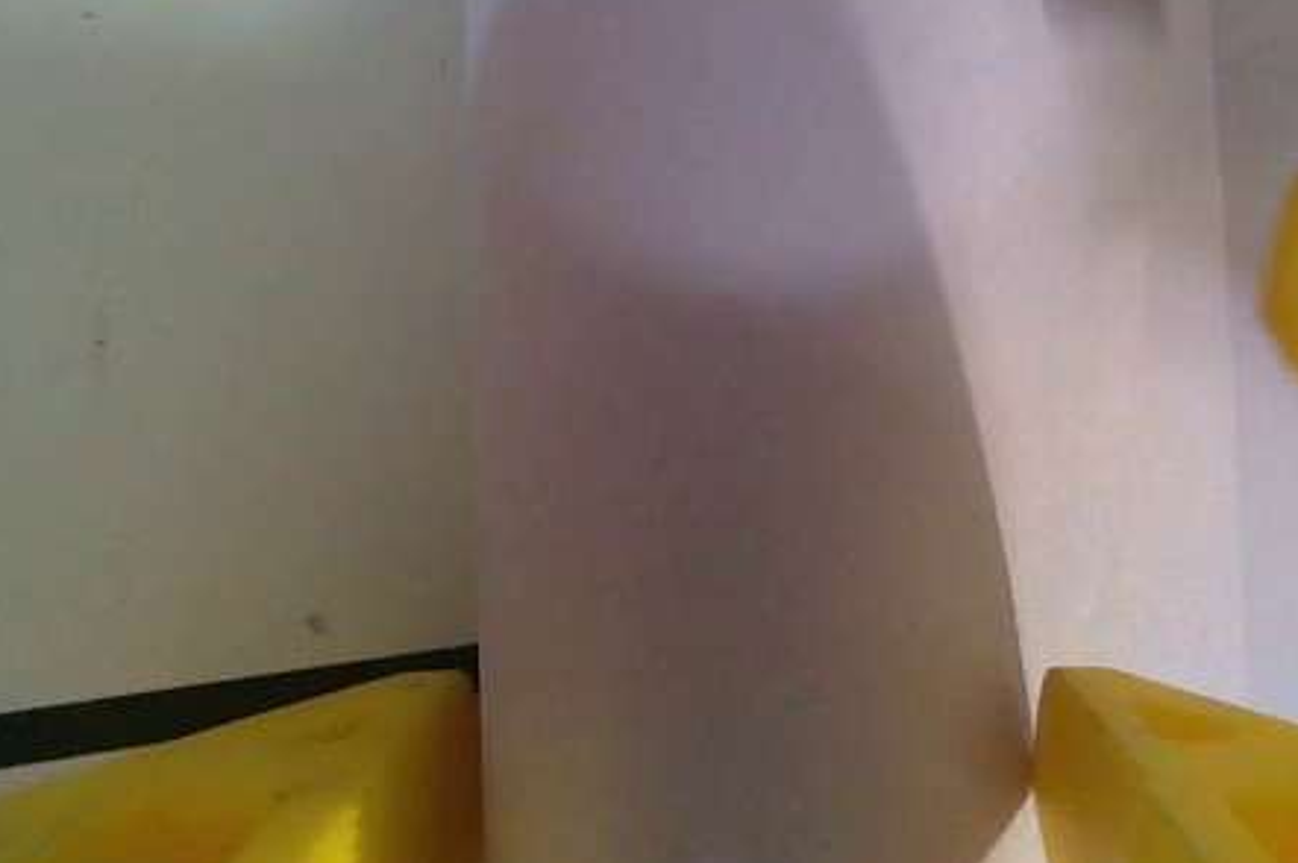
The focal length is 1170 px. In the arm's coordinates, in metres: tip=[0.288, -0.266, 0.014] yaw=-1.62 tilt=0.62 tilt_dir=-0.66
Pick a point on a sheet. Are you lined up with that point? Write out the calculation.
Sheet: at (823, 180)
Where the gripper would land, going straight down: (749, 723)
Offset right in the image ≈ 0.007 m
Offset up in the image ≈ 0.044 m
Image right, in the arm's axes = (cos(yaw), sin(yaw)) = (cos(-1.62), sin(-1.62)) = (-0.049, -0.999)
Image up, in the arm's axes = (-sin(yaw), cos(yaw)) = (0.999, -0.049)
Move = offset right × image right + offset up × image up = 0.007 × (-0.049, -0.999) + 0.044 × (0.999, -0.049) = (0.044, -0.009) m
New position = tip + move = (0.288, -0.266) + (0.044, -0.009) = (0.332, -0.275) m
Distance to move = √(0.044² + (-0.009)²) = 0.045 m
Lined up (within 0.02 m)? 0.045 ≥ 0.02, so no
